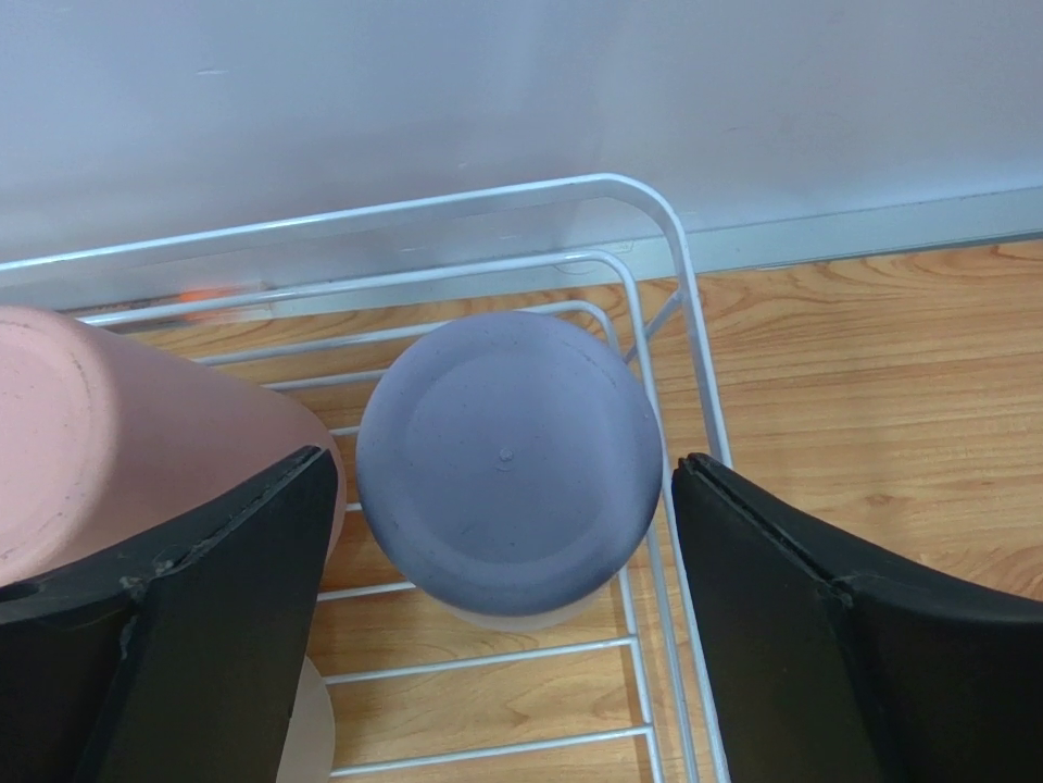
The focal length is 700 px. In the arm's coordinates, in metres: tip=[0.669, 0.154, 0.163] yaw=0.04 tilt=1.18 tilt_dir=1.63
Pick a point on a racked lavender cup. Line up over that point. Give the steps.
Racked lavender cup: at (510, 457)
Spot straight below the gripper: (499, 469)
Offset right in the image ≈ 0.003 m
Offset up in the image ≈ -0.001 m
Image right, in the arm's axes = (cos(yaw), sin(yaw)) = (cos(0.04), sin(0.04)) = (0.999, 0.040)
Image up, in the arm's axes = (-sin(yaw), cos(yaw)) = (-0.040, 0.999)
Move = offset right × image right + offset up × image up = 0.003 × (0.999, 0.040) + (-0.001) × (-0.040, 0.999) = (0.003, -0.001) m
New position = tip + move = (0.669, 0.154) + (0.003, -0.001) = (0.672, 0.153) m
Distance to move = √(0.003² + (-0.001)²) = 0.003 m
Lined up before moving (within 0.02 m)? 0.003 < 0.02, so yes
